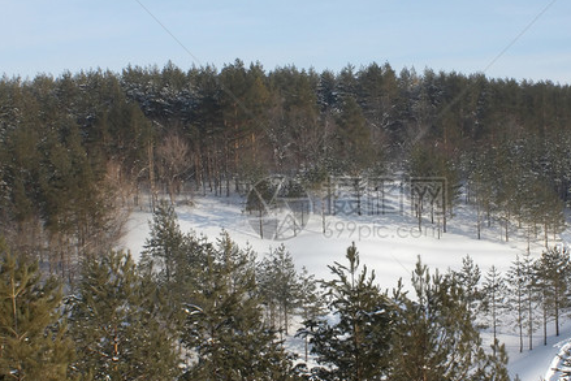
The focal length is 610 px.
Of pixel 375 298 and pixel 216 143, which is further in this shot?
pixel 216 143

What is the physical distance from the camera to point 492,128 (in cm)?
7744

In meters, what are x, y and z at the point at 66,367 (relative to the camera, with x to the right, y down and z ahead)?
(-4.21, 3.46, 12.18)

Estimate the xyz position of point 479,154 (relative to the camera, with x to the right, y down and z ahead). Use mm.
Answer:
(22318, -4182, 67752)

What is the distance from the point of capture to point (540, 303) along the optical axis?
42744mm

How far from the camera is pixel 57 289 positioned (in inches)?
611

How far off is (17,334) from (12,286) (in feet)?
3.00

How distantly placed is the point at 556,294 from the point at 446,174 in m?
22.6

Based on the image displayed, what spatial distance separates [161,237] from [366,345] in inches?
1154

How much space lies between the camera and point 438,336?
1373cm

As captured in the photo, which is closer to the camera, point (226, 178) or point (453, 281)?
point (453, 281)

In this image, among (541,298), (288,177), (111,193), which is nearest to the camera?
(541,298)

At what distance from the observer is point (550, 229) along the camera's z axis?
57.5 metres

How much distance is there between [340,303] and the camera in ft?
45.5

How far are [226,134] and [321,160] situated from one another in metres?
12.4

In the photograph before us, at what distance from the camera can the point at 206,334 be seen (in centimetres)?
1572

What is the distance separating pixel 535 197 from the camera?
186 feet

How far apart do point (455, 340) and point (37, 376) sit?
8.78m

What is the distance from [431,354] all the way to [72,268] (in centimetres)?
3719

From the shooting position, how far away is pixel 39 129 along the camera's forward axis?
59694 millimetres

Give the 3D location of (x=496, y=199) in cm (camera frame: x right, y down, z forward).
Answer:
(2110, 90, 5866)

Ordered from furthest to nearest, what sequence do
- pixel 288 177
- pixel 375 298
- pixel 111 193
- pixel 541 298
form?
pixel 288 177 > pixel 111 193 > pixel 541 298 > pixel 375 298

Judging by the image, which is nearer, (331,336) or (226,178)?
(331,336)
